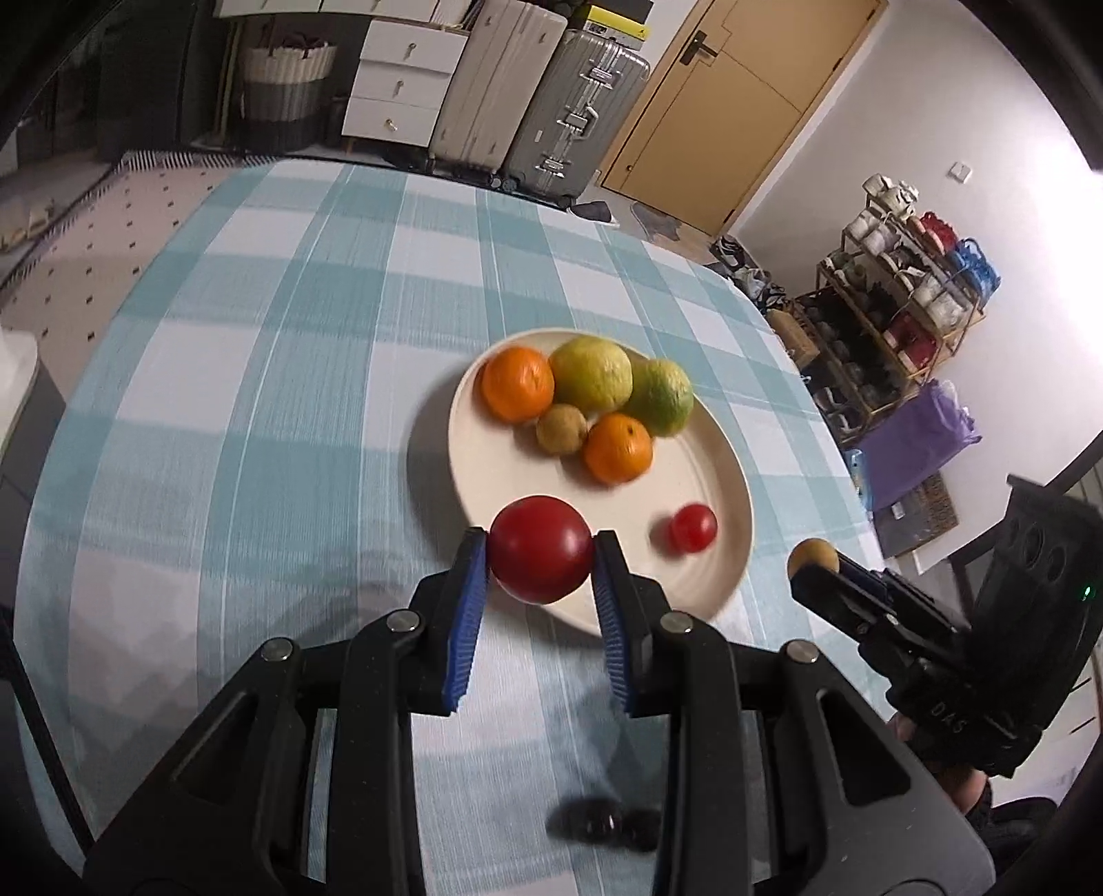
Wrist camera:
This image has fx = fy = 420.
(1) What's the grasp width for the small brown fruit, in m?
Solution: 0.03
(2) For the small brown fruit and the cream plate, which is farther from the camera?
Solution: cream plate
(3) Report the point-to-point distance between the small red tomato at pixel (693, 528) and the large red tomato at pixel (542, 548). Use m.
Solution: 0.16
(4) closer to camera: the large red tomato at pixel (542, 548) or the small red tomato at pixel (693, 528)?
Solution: large red tomato
